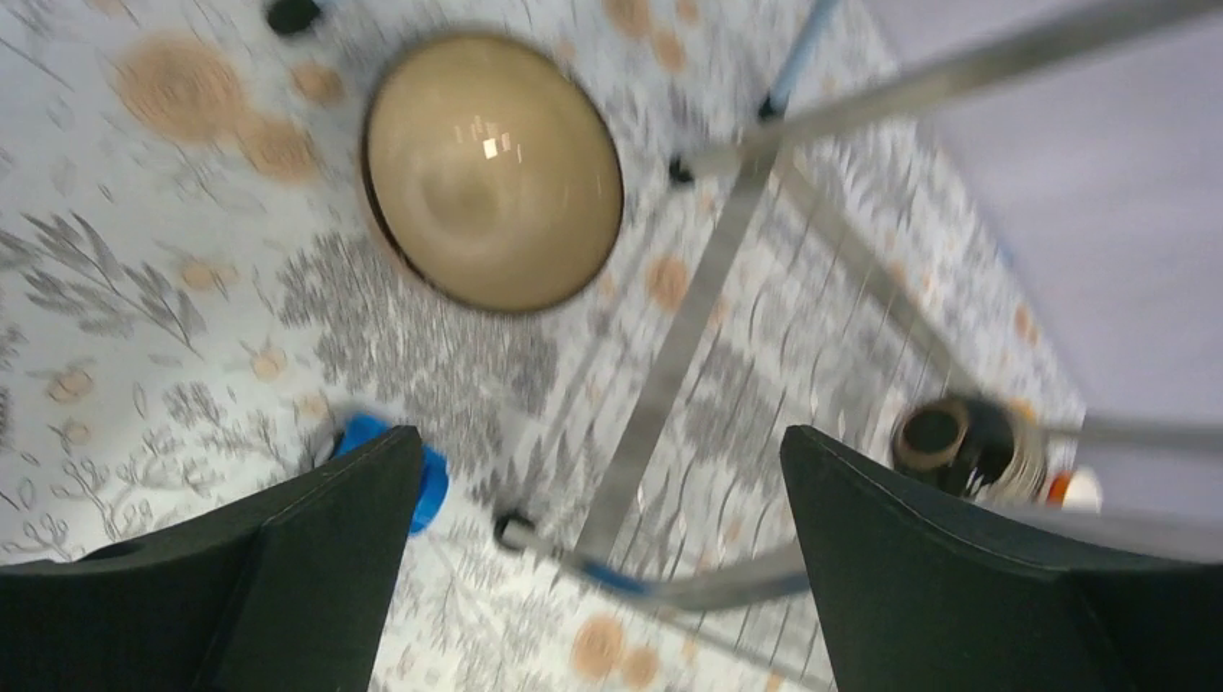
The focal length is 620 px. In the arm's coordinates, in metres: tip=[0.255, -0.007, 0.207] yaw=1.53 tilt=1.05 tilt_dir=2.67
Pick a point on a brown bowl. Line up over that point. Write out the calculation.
Brown bowl: pixel (491, 162)
Where the gripper would land: (375, 399)
Offset right in the picture ≈ 0.050 m
Offset up in the picture ≈ 0.123 m
Picture right, in the arm's axes = (cos(yaw), sin(yaw)) = (cos(1.53), sin(1.53)) = (0.041, 0.999)
Picture up, in the arm's axes = (-sin(yaw), cos(yaw)) = (-0.999, 0.041)
Move = offset right × picture right + offset up × picture up = 0.050 × (0.041, 0.999) + 0.123 × (-0.999, 0.041) = (-0.121, 0.055) m
Target = tip + move = (0.255, -0.007) + (-0.121, 0.055) = (0.134, 0.048) m
Length of the move = √((-0.121)² + 0.055²) = 0.133 m
Lined up to begin with (within 0.02 m)? 0.133 ≥ 0.02, so no
